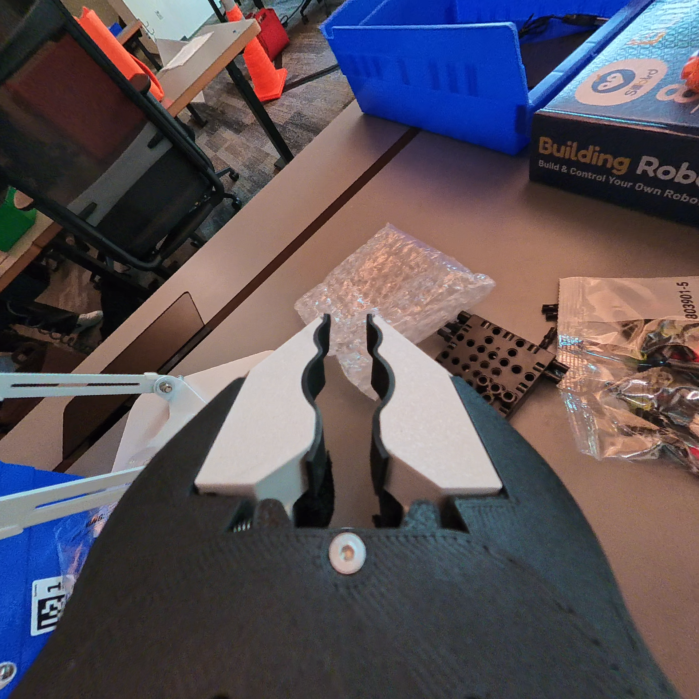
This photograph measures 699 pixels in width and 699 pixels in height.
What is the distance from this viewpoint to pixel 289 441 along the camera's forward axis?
0.073 m

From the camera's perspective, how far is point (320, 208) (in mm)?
375

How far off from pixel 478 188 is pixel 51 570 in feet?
1.709

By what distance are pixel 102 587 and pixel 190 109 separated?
4336 mm

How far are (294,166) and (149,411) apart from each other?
0.397m

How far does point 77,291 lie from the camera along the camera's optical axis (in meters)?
2.672

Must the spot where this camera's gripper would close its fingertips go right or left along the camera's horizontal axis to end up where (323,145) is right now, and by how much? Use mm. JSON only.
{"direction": "left", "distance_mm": 38}

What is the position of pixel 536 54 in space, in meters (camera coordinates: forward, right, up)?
(0.318, 0.203, 0.320)

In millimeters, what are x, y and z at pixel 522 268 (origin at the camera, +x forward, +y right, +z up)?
(230, 136, 63)

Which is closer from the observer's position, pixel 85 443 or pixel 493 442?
pixel 493 442

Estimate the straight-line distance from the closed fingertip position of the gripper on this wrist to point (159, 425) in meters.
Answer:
0.287

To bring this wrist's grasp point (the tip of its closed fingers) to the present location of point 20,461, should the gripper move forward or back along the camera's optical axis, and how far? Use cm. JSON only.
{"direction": "forward", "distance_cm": 26.9}

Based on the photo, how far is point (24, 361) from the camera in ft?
5.867

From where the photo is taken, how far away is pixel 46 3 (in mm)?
673

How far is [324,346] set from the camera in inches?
4.83

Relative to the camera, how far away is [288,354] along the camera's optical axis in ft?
0.345

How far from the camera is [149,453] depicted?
26.1cm

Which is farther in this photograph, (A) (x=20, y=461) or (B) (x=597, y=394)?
(A) (x=20, y=461)

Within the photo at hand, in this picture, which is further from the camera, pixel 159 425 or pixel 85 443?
pixel 85 443

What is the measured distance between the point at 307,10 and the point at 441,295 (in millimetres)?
4781

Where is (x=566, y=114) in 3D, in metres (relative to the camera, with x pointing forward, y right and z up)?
(0.203, 0.150, 0.163)

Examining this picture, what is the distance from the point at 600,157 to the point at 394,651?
0.290m

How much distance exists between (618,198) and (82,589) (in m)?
0.329

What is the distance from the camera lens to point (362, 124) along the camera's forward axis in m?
0.417

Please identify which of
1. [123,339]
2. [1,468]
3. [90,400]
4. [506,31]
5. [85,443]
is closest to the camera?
[506,31]

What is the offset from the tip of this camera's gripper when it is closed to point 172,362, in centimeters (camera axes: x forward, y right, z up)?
(22.3, -22.6, -3.2)

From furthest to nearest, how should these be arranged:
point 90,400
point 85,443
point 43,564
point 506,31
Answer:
point 90,400, point 85,443, point 43,564, point 506,31
